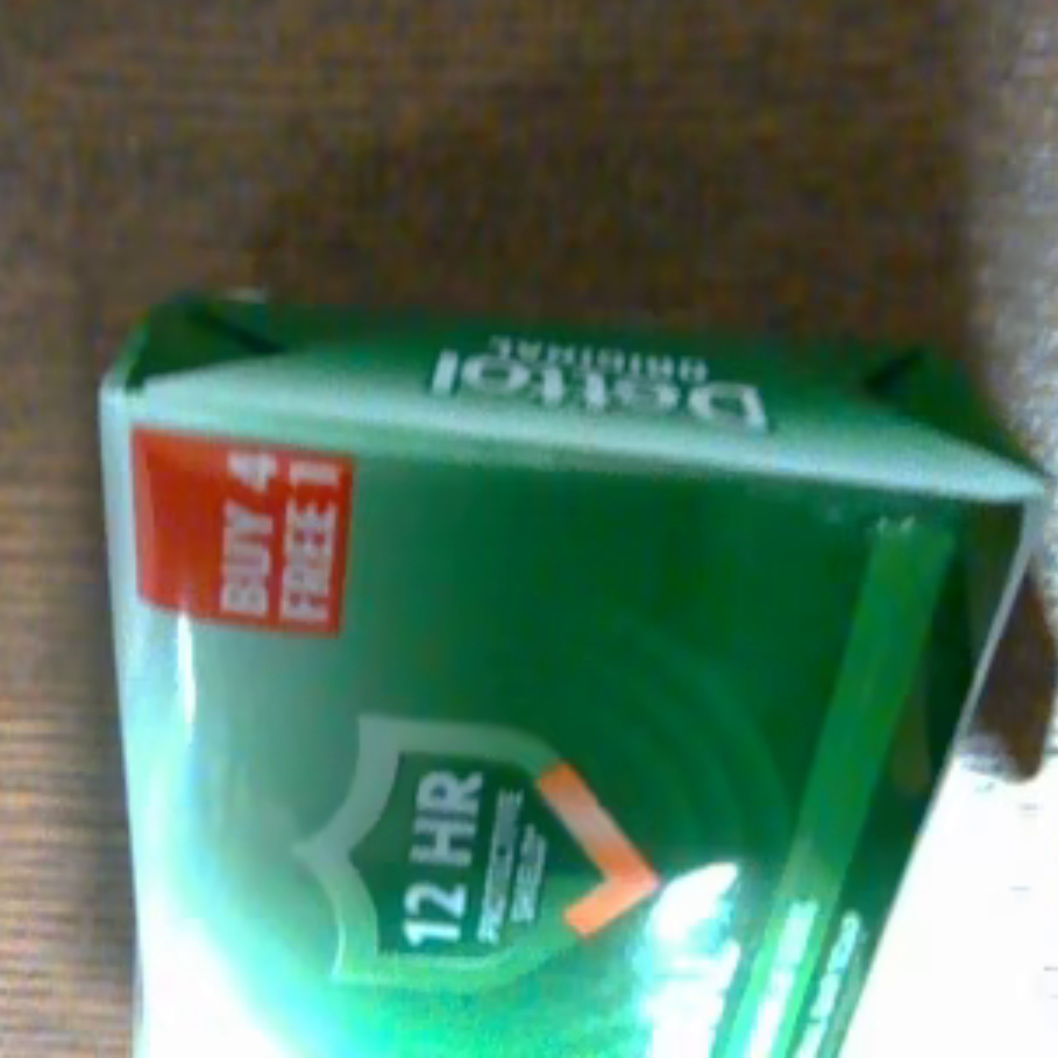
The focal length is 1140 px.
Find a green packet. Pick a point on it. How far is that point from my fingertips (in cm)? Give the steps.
Where the fingertips would meet: at (472, 842), depth ≈ 9.5 cm
Green packet: at (567, 581), depth ≈ 6.5 cm
Ahead = object depth - fingertip depth = 6.5 - 9.5 = -3.0 cm
Right of the fingertips ≈ 0.5 cm
Down from the fingertips ≈ -2.6 cm
Total distance = √(ahead² + right² + down²) = √((-3.0)² + 0.5² + (-2.6)²) = 4.0 cm
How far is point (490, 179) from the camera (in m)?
0.08
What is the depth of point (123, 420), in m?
0.06
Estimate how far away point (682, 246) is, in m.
0.08
